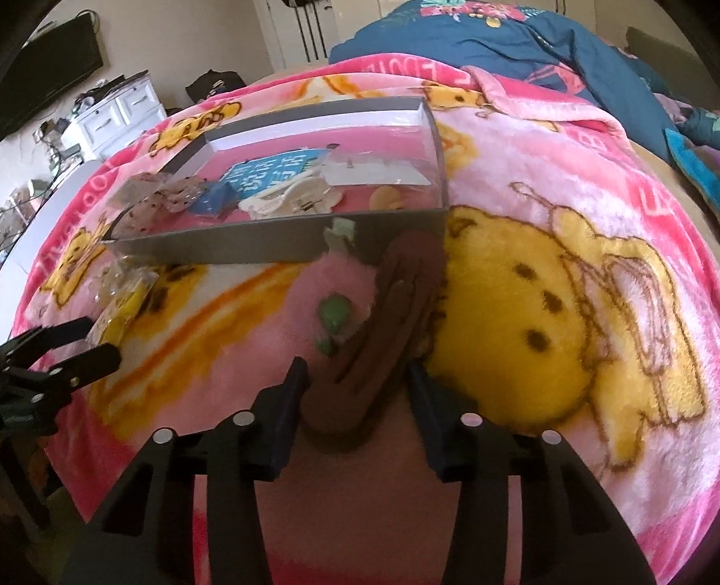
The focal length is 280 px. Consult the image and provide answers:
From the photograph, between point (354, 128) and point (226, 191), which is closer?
point (226, 191)

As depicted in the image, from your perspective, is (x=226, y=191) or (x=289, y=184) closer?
(x=289, y=184)

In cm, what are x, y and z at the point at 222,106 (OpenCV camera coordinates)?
(-30.5, -41.9, 46.9)

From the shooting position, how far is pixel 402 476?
0.089 meters

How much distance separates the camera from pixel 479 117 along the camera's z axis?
0.274m

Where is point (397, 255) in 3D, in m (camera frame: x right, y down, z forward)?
(0.016, -0.016, 0.120)

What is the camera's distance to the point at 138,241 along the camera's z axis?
0.554ft

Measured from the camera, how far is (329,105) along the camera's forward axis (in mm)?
279

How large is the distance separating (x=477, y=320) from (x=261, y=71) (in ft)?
11.315

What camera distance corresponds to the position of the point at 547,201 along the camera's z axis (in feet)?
0.565

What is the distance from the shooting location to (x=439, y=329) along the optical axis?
0.128 metres

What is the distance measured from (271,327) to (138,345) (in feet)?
0.345

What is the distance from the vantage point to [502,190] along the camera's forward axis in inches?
7.31

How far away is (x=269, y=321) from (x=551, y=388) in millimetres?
143

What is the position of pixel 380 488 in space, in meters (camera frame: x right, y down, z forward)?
(0.008, 0.074, 0.087)

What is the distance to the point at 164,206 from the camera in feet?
0.646

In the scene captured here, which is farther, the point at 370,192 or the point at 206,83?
the point at 206,83

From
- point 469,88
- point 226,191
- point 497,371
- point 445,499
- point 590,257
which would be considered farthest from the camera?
point 469,88

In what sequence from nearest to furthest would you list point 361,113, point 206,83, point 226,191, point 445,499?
1. point 445,499
2. point 226,191
3. point 361,113
4. point 206,83

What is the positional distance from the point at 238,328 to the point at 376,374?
3.35 inches

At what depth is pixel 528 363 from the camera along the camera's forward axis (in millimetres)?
106

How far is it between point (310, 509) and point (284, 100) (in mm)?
611

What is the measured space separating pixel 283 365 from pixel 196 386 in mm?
51
